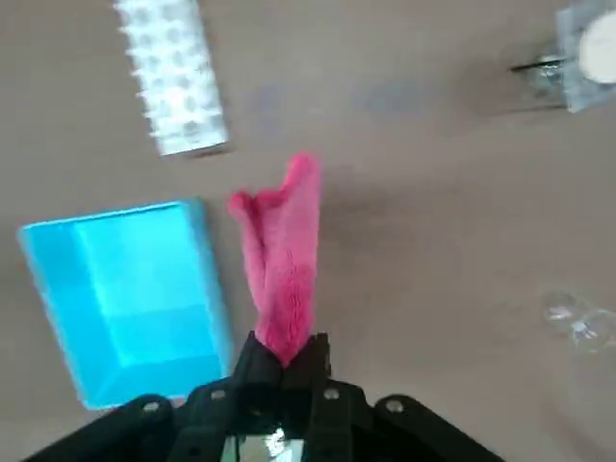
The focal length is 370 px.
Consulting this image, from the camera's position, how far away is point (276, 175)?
621 mm

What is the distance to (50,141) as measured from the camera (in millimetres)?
599

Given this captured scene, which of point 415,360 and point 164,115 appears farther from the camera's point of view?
point 415,360

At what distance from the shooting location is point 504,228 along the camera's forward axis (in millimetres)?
655

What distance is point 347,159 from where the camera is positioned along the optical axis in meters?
0.617

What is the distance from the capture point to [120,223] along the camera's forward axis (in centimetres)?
63.8

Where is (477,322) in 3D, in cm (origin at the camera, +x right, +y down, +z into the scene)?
(31.8, 16.7, 70.5)

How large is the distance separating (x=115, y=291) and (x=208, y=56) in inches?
17.20

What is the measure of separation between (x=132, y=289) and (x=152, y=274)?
1.92 inches

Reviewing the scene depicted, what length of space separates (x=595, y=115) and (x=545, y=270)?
0.276 metres

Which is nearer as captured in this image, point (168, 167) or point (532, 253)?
point (168, 167)

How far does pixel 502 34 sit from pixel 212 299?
2.034ft

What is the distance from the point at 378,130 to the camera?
1.986 ft

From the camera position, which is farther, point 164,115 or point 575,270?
point 575,270

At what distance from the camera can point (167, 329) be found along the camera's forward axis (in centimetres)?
69.3

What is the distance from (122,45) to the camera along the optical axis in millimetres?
563

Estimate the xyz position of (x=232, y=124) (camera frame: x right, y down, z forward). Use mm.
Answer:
(-126, -178, 598)

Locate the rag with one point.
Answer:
(284, 261)
